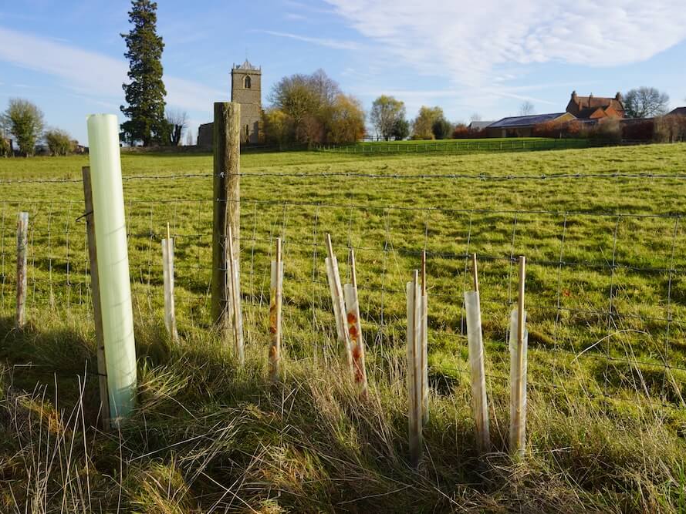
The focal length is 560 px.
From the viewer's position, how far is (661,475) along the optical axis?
2291 millimetres

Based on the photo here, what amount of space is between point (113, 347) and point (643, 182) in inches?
503

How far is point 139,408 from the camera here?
323cm

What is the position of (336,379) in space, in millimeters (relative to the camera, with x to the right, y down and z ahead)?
(-34, 662, 3012)

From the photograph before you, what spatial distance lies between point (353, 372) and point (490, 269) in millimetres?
4661

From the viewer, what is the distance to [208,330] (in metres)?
4.03

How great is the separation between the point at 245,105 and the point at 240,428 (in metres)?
79.8

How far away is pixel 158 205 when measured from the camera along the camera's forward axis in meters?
13.6

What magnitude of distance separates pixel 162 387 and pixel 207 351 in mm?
375

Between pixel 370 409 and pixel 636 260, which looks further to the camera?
pixel 636 260

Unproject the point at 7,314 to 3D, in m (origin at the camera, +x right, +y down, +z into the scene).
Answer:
(-2.92, 0.50, 4.81)

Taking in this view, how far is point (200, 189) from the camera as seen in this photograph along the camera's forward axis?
1605 cm

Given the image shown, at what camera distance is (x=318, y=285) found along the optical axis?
661 centimetres

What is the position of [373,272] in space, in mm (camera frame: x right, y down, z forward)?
(394, 202, 7327)

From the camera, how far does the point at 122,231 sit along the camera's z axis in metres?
3.23

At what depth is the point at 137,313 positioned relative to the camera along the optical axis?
14.2 ft

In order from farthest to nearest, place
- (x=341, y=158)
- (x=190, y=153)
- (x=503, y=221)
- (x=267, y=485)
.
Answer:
(x=190, y=153), (x=341, y=158), (x=503, y=221), (x=267, y=485)

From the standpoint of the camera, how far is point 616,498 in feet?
7.18

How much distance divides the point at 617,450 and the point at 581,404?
1.17ft

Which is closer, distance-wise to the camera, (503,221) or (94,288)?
(94,288)

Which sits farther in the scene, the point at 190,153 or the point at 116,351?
the point at 190,153

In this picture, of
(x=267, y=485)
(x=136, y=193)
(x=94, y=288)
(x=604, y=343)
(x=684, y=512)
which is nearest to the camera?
(x=684, y=512)

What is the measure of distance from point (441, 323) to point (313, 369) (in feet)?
8.74
